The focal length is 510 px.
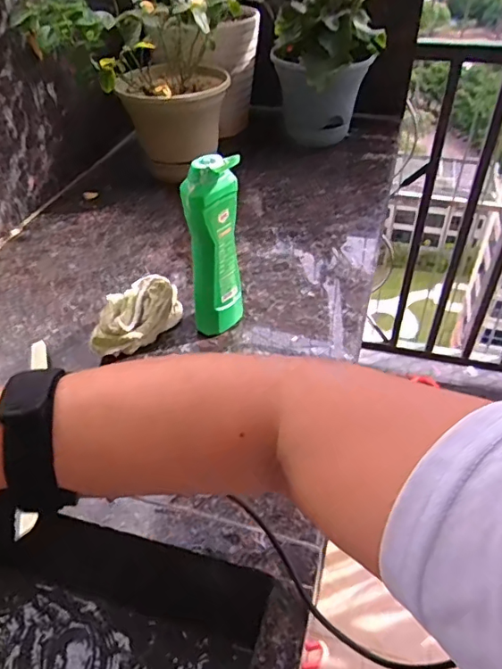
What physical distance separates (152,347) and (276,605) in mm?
318

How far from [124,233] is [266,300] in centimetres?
28.4

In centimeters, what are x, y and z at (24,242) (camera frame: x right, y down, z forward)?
(-35.0, -14.3, 78.7)

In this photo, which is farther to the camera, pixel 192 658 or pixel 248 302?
pixel 248 302

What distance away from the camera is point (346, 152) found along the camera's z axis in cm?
102.1

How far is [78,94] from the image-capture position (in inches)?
36.11

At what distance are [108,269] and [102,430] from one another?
530mm

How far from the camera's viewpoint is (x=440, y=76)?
1116 mm

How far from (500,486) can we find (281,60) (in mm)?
966

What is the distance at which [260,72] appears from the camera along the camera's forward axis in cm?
108.5

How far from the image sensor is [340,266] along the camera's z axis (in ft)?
2.329

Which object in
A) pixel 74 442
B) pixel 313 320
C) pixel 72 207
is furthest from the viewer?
pixel 72 207

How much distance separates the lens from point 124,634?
0.539 m

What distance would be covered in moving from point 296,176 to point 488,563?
2.834ft

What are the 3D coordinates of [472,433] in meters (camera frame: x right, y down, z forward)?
(0.079, 0.036, 0.182)

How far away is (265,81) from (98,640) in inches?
41.22

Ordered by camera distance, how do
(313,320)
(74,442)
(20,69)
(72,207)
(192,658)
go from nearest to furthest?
1. (74,442)
2. (192,658)
3. (313,320)
4. (20,69)
5. (72,207)

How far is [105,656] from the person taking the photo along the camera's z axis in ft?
1.723

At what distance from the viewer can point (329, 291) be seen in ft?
2.188

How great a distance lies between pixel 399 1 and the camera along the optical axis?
3.352ft

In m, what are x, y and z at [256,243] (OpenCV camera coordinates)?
(0.009, -0.136, 0.765)

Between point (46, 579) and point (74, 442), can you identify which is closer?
point (74, 442)

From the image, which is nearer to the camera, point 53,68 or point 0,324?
point 0,324
